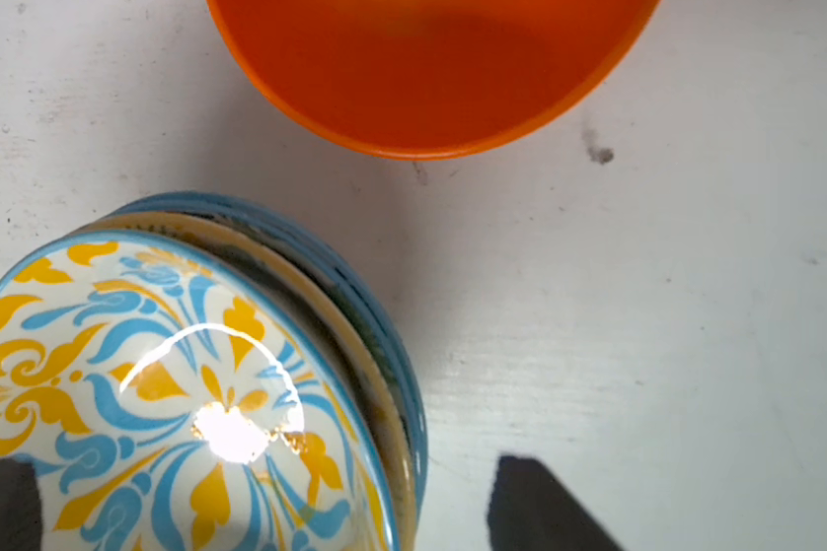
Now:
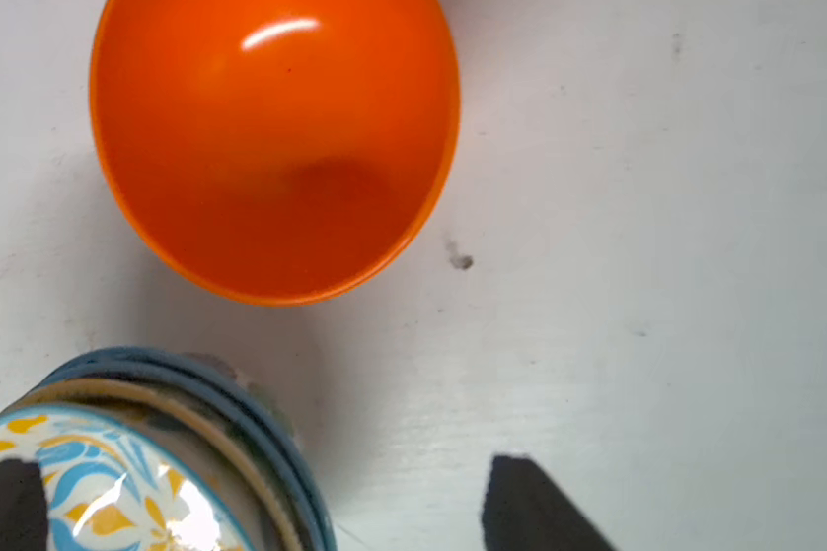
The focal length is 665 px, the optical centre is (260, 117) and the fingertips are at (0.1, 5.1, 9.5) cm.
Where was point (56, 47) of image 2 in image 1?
out of view
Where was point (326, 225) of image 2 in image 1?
[465, 73]
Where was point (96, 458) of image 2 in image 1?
[150, 315]
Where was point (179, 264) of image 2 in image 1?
[275, 95]
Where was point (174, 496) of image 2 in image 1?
[236, 366]
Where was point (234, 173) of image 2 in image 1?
out of view
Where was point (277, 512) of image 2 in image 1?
[376, 390]
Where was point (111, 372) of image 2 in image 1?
[184, 208]
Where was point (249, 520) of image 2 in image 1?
[338, 395]
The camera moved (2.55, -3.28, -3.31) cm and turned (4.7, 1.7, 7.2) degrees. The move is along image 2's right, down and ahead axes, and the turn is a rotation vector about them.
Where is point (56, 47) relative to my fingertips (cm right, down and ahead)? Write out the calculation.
Same point in image 1: out of view, so can't triangulate
Depth by eye ≈ 27.8 cm
Right of the camera ≈ -8.5 cm
Down from the camera ≈ -2.7 cm
Offset = (right, down, depth) − fingertips = (-8.5, -2.7, 27.8) − (0.1, 5.1, 9.5) = (-8.6, -7.8, 18.3) cm
Between the fingers? no
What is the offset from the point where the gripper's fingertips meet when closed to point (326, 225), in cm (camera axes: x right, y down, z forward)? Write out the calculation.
Same point in image 1: (465, 73)
Lens distortion: small, but non-square pixels can throw off triangulation
Depth by eye ≈ 20.9 cm
Right of the camera ≈ 2.1 cm
Down from the camera ≈ 3.2 cm
Offset = (right, down, depth) − fingertips = (2.1, 3.2, 20.9) − (0.1, 5.1, 9.5) = (2.0, -1.9, 11.4) cm
Between the fingers? no
